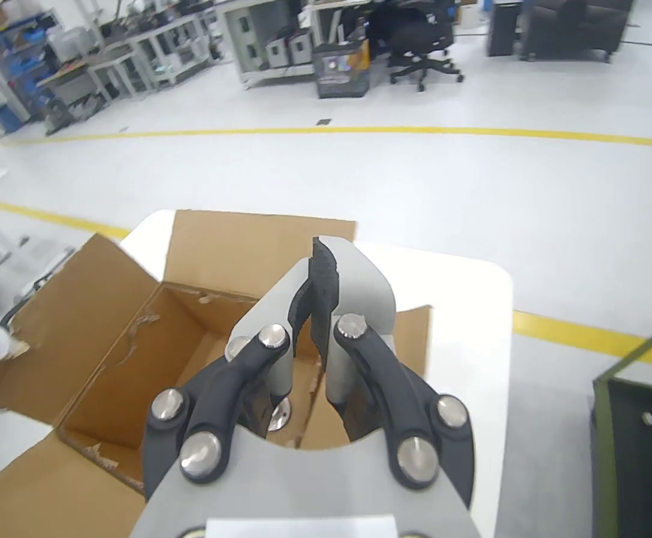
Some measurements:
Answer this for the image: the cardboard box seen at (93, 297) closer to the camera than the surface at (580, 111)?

yep

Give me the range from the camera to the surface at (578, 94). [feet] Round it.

7 feet

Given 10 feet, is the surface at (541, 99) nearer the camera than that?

yep

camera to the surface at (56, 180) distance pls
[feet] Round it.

9 feet

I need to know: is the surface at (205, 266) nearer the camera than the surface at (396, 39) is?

yep

